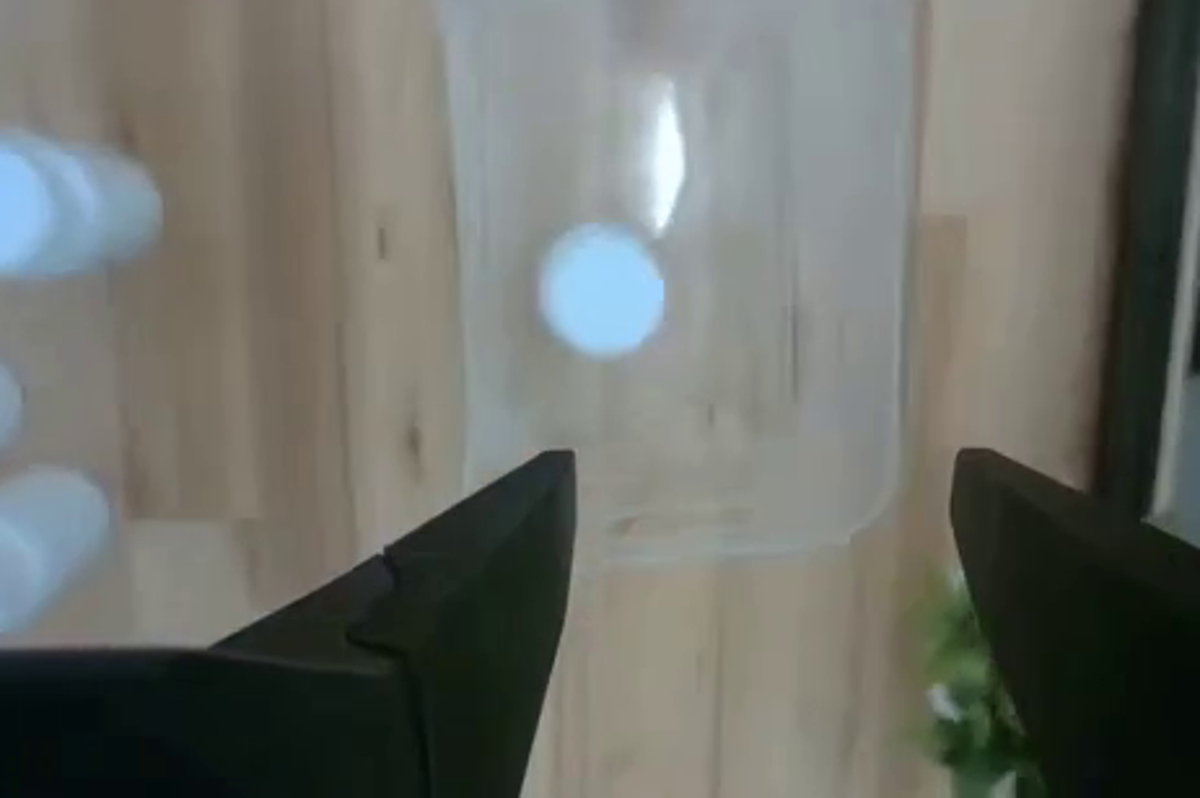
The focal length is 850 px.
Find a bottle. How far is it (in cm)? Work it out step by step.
Pixel: (19, 203)
Endpoints: (27, 133), (27, 275)
Size in the image = 275 − 133 = 142 px
Real size ≈ 4.0 cm
Depth = focal length × real size / size in the image = 850 × 4.0 / 142 = 23.9 cm
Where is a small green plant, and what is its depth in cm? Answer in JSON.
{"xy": [975, 731], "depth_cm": 26.7}
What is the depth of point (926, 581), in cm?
37.8
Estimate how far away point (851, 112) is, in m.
0.337
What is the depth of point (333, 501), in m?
0.321
